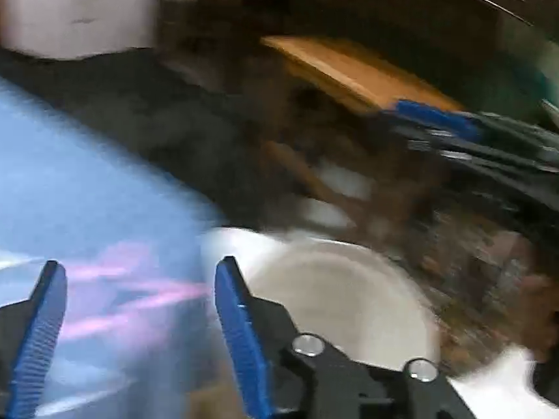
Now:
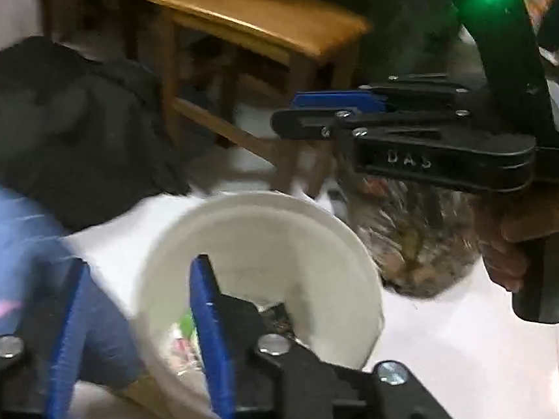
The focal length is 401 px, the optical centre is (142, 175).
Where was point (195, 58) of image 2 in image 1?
[297, 107]
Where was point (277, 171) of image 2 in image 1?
[348, 230]
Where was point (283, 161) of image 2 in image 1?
[354, 224]
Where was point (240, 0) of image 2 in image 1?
[347, 61]
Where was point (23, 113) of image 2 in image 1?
[128, 120]
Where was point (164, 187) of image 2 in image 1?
[241, 220]
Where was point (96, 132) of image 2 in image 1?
[192, 154]
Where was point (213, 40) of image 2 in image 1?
[317, 93]
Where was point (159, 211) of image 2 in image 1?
[232, 242]
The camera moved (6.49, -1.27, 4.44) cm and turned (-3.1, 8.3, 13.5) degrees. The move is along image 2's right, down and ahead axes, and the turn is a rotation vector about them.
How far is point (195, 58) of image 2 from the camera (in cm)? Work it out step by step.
Match in image 1: (297, 107)
Lens distortion: too large to triangulate
Estimated depth ~ 110.6 cm
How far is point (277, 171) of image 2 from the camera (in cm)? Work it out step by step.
Match in image 1: (348, 230)
Lens distortion: too large to triangulate
Estimated depth ~ 68.1 cm
